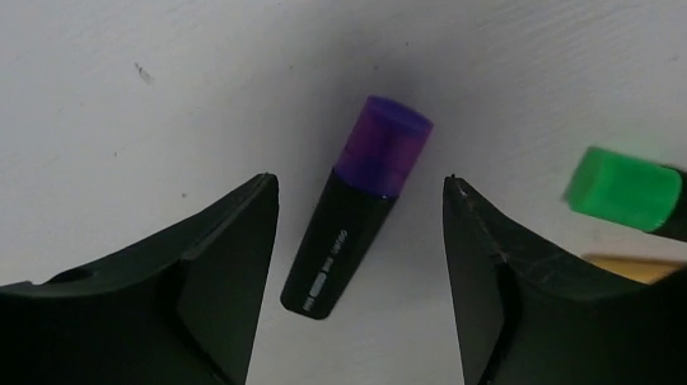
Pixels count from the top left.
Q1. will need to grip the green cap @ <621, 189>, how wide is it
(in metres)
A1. approximately 0.024 metres

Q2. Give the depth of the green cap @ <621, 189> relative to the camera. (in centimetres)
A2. approximately 18.0 centimetres

